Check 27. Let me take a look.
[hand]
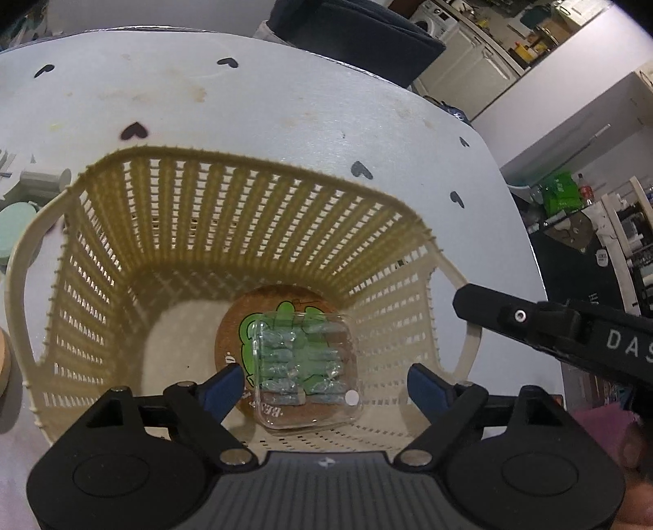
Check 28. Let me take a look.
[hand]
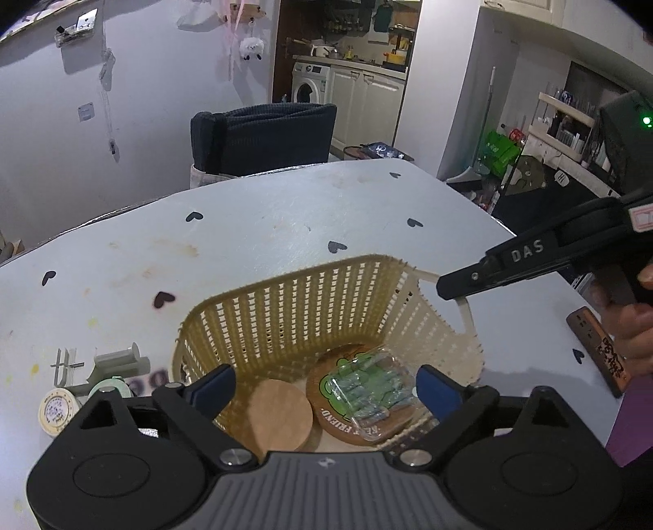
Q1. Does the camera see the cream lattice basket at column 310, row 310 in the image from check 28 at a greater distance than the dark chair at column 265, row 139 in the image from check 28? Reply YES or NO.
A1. NO

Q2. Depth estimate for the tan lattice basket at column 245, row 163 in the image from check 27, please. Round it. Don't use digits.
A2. Thirteen centimetres

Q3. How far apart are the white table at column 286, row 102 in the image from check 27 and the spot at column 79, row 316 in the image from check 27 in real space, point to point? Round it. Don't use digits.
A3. Thirty-one centimetres

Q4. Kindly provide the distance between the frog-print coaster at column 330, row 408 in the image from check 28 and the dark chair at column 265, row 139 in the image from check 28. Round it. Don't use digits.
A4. Sixty-four centimetres

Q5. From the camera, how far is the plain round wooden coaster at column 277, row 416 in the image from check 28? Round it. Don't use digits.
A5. Twenty-three centimetres

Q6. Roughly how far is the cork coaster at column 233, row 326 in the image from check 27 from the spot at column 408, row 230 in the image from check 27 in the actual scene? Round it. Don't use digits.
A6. Twelve centimetres

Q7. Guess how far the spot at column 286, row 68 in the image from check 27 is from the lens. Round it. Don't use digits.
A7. Thirty-three centimetres

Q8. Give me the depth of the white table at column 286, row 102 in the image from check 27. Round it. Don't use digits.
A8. Thirty centimetres

